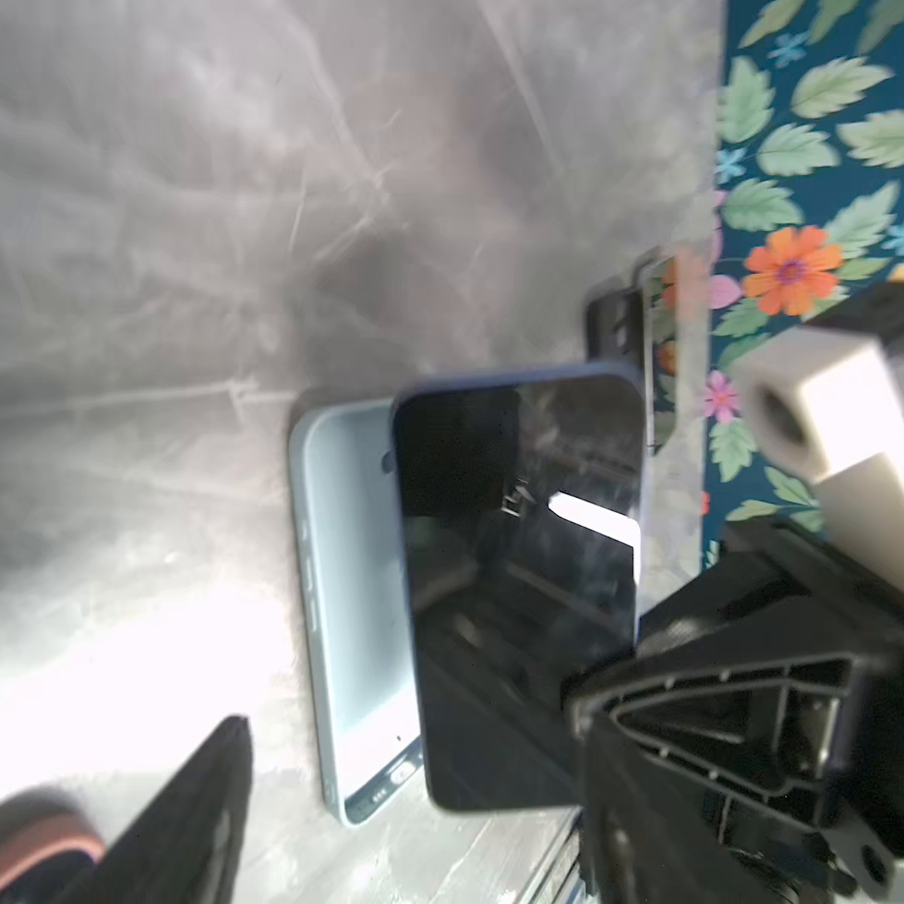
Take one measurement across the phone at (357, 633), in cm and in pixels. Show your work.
Physical size ≈ 15.5 cm
Edges: (338, 405), (373, 813)
Size in pixels = √((373 − 338)² + (813 − 405)²) = 409 px
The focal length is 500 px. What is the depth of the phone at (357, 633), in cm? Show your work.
Depth = focal length × physical size ÷ size in pixels = 500 × 15.5 ÷ 409 = 18.9 cm
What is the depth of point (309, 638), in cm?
17.8
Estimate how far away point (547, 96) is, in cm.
26.5
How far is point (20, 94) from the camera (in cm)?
10.7
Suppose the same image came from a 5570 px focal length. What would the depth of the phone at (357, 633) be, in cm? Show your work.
Depth = focal length × physical size ÷ size in pixels = 5570 × 15.5 ÷ 409 = 211.1 cm
